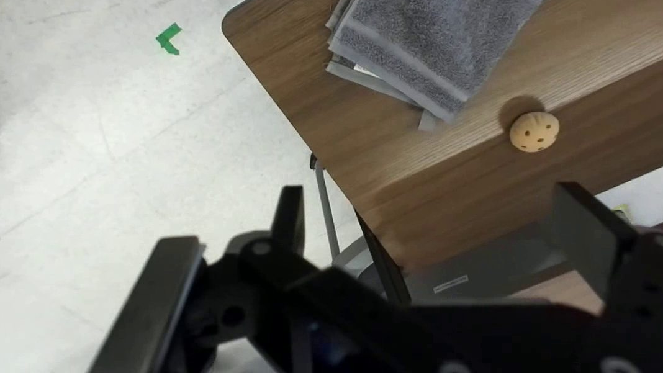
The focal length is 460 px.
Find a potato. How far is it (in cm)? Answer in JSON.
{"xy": [535, 131], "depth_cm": 53.5}
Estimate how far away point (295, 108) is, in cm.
52.8
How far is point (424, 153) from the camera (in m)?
0.571
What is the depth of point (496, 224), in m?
0.645
